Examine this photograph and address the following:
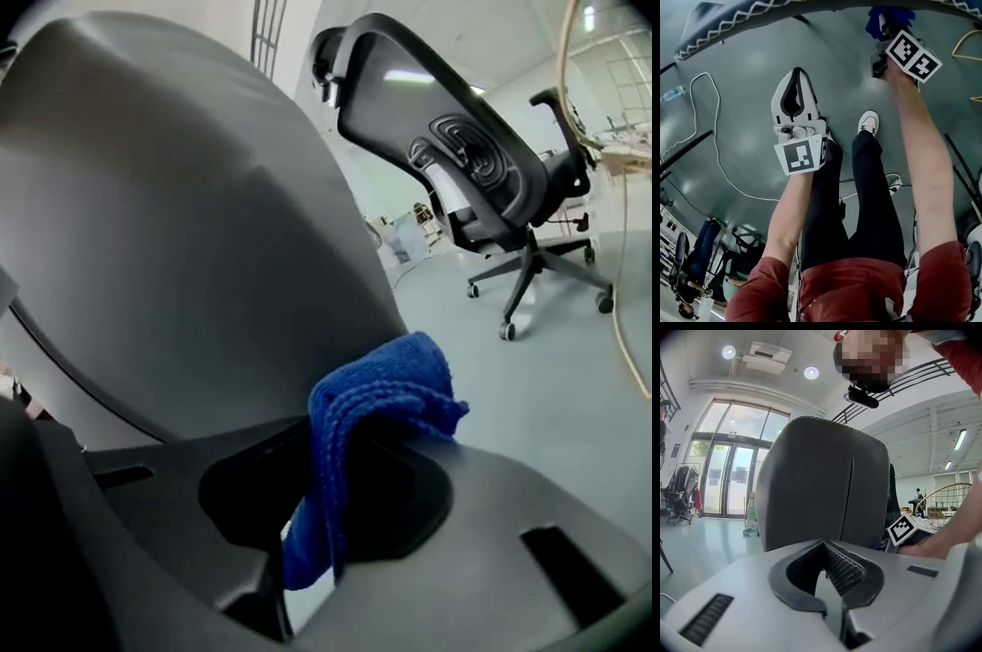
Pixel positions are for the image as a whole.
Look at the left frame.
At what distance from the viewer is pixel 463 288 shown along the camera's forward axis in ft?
3.200

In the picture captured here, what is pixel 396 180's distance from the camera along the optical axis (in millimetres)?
3300

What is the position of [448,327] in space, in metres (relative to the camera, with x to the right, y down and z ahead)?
(0.561, 0.010, 0.786)

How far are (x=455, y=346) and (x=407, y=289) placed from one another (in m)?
0.938

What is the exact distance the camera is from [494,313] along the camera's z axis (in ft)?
2.122

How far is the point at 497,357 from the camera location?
0.494 m

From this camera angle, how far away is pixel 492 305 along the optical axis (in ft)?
2.293

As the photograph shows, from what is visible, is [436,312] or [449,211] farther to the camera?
[436,312]

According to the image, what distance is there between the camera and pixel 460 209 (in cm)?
47.9

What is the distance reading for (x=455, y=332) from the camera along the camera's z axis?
0.730 m

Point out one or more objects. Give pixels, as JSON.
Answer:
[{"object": "blue cloth", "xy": [365, 394]}]

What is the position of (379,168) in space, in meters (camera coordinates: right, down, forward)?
(1.027, -3.157, 3.130)

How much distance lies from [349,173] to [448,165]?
3447 mm

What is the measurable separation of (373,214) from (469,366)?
344.6 cm

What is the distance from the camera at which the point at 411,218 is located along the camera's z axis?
9.271 ft

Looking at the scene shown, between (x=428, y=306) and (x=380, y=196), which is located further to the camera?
(x=380, y=196)

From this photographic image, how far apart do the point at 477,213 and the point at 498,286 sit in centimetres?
61.1
